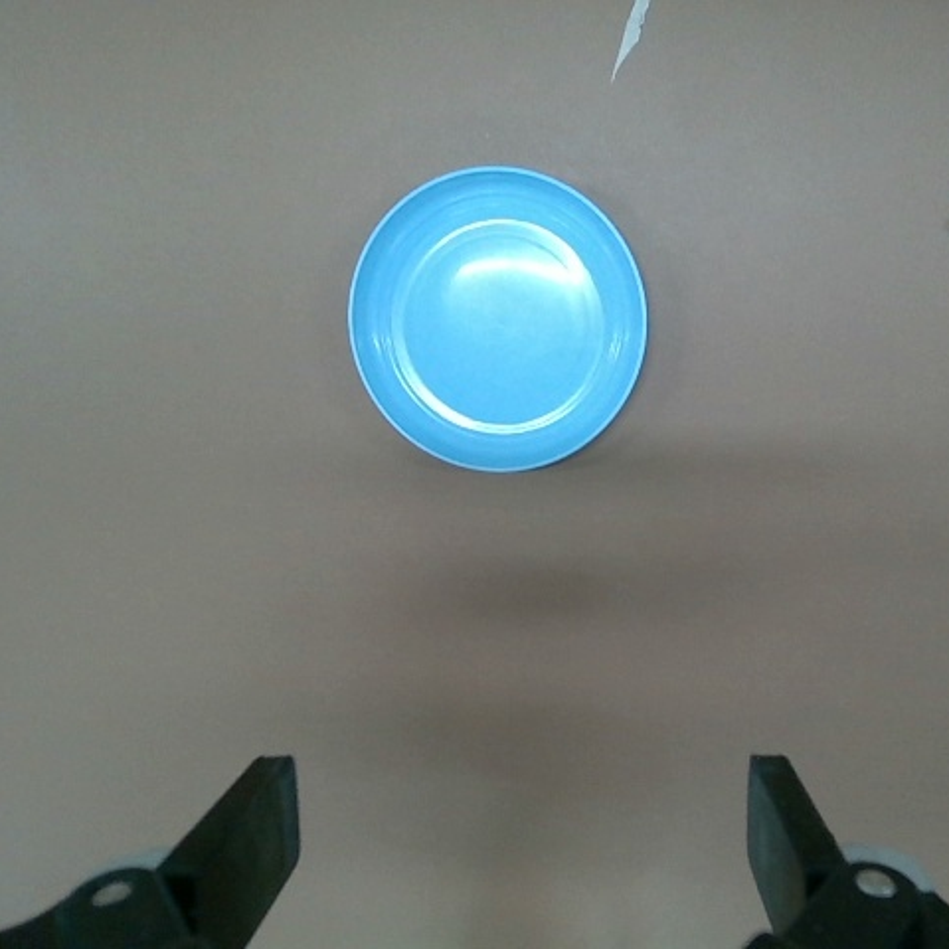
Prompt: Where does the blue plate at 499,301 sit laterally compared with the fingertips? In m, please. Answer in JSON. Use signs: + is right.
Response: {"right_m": -0.041}

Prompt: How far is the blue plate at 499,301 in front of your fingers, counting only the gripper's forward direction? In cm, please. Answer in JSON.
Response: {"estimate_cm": 37.1}

